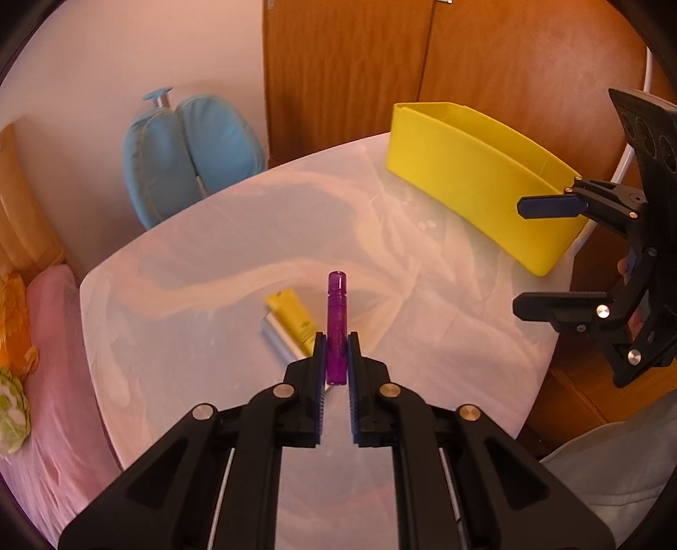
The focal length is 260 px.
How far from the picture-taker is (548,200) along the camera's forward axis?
13.9 centimetres

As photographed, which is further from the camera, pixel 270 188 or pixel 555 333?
pixel 270 188

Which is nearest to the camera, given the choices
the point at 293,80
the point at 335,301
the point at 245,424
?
the point at 245,424

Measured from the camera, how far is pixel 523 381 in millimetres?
198

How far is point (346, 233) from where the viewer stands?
0.313 m

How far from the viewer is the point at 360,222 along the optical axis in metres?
0.327

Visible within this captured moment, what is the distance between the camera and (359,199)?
358mm

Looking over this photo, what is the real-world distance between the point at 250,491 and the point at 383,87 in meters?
0.793

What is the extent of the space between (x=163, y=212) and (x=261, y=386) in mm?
622

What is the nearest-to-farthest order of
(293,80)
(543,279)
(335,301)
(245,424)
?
(245,424) → (335,301) → (543,279) → (293,80)

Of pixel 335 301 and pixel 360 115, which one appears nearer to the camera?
pixel 335 301

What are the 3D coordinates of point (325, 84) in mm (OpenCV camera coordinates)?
(-36, -648, 695)

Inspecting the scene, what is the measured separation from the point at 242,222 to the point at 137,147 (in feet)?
1.588

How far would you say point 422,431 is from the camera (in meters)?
0.060

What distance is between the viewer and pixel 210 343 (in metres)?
0.216

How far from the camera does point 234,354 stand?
0.694 ft

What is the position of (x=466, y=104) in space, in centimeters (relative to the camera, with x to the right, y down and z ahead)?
(31.3, -41.8, 46.5)

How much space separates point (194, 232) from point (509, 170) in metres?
0.414

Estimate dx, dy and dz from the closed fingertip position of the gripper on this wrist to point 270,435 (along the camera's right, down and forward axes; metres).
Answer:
(-0.017, 0.008, -0.072)

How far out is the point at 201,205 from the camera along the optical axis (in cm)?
33.9

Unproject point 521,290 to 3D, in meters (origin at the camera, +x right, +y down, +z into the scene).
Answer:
(0.237, 0.016, 0.272)

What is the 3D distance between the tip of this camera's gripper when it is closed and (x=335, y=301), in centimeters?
2.3

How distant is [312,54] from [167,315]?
90.2cm

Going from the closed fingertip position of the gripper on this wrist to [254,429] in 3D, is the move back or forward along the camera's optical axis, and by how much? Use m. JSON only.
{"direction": "back", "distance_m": 0.070}

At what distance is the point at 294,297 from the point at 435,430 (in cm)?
19.4

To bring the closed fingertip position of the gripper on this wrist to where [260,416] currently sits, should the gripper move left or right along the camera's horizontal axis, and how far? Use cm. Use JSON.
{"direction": "left", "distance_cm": 2.2}

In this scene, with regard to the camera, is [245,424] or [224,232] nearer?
[245,424]
